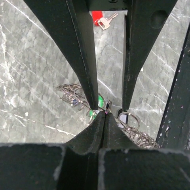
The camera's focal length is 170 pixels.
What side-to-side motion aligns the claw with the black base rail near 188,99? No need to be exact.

16 cm right

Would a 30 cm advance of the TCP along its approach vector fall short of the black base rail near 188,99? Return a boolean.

false

